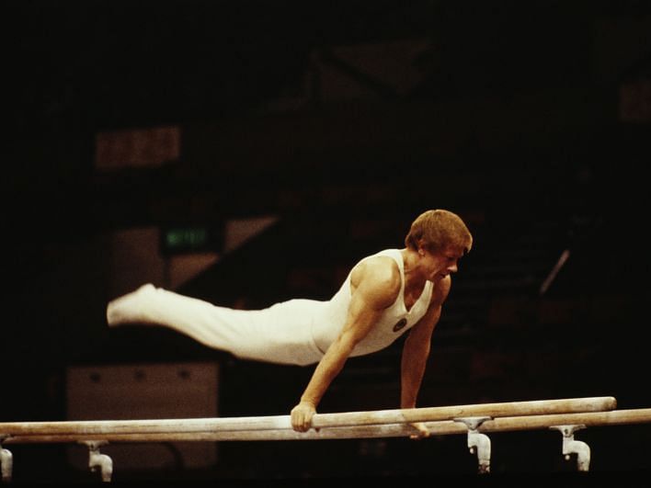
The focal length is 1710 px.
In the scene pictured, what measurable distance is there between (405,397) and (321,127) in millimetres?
8570

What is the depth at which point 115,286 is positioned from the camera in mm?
17797

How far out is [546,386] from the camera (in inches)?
440

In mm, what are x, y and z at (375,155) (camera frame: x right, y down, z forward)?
(444, -782, 15177)

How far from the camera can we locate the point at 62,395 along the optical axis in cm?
1261

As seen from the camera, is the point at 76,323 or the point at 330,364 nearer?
the point at 330,364

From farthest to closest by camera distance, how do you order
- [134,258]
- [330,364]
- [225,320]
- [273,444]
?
[134,258] → [273,444] → [225,320] → [330,364]

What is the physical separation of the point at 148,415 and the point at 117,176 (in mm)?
5509

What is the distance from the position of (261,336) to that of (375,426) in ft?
3.25

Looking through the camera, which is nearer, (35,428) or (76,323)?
(35,428)

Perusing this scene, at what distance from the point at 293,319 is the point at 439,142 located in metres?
7.94

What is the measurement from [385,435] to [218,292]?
7.94 m

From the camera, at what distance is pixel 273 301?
13542mm

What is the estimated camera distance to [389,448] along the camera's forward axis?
11232 millimetres

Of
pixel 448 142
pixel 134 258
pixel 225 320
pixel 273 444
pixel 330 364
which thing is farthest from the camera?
pixel 134 258

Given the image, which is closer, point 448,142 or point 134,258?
point 448,142

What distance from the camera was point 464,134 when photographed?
1485cm

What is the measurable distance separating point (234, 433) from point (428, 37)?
11194 millimetres

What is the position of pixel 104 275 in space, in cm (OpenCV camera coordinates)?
(-230, 32, 1781)

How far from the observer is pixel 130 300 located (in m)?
7.89

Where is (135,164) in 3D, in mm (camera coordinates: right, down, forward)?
(-1721, -725, 15551)

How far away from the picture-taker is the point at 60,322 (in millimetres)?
17441

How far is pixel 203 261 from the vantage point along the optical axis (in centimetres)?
1752
